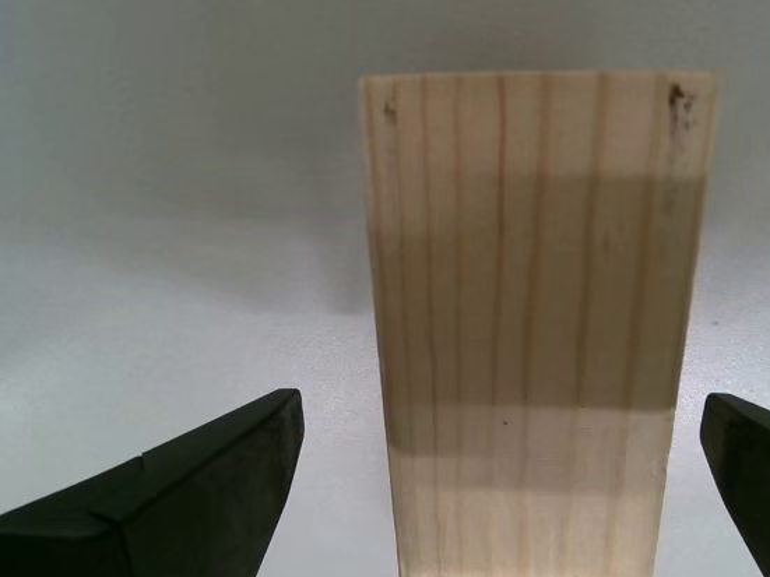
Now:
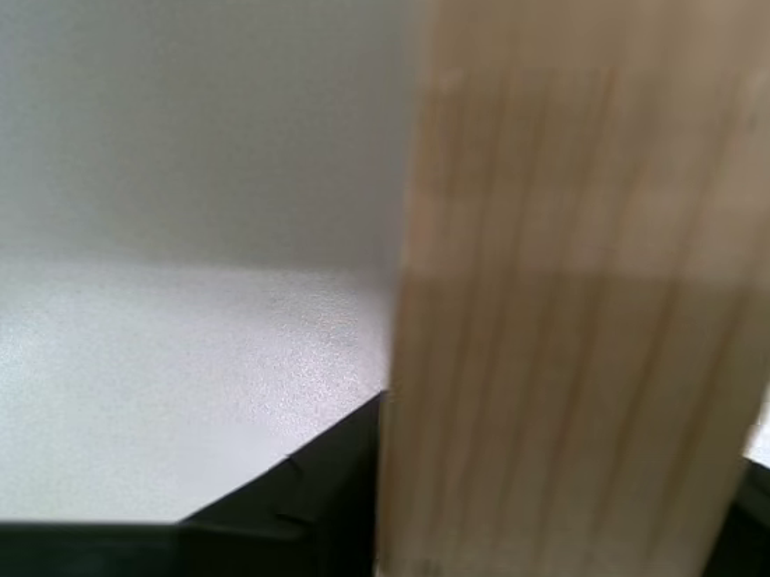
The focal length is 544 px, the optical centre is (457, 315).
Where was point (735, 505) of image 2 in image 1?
on the gripper
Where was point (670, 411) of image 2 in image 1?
moved
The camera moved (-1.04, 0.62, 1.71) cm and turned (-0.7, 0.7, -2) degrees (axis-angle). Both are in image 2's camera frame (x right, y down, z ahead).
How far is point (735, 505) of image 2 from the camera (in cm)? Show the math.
In image 1: it moves with the camera, so can't triangulate
Depth by eye ~ 6.4 cm
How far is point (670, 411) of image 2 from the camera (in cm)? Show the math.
In image 1: it moved, so can't triangulate
Depth by eye ~ 6.2 cm
